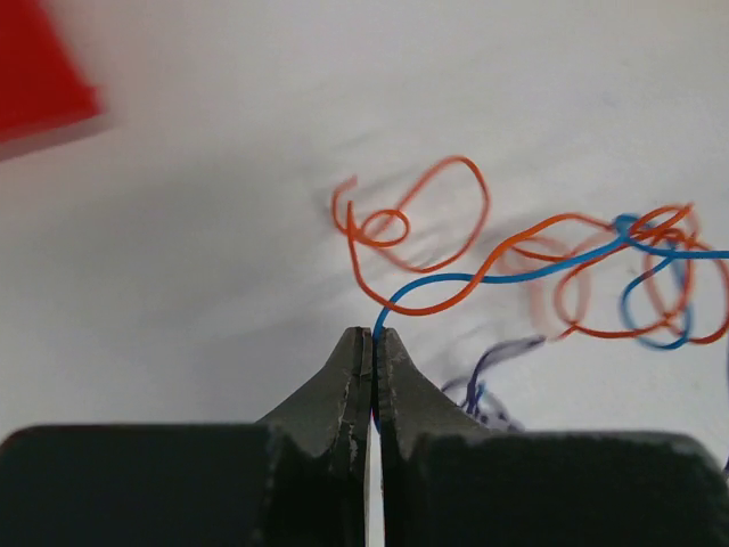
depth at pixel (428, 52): 0.193m.
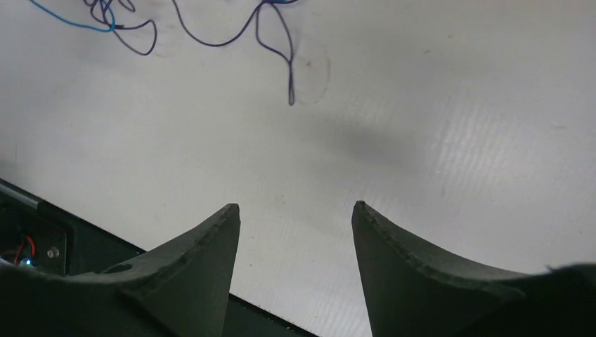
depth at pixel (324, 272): 0.268m.
